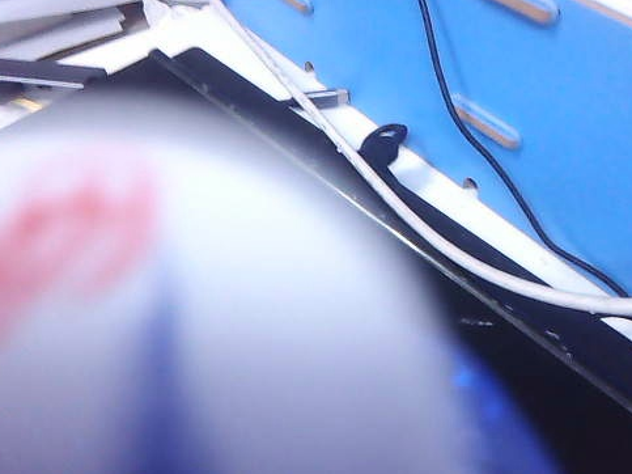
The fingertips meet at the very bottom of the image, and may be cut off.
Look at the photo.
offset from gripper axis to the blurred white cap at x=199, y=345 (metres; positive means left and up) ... 0.054, -0.069
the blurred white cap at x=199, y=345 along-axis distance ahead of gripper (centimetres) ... 10.5
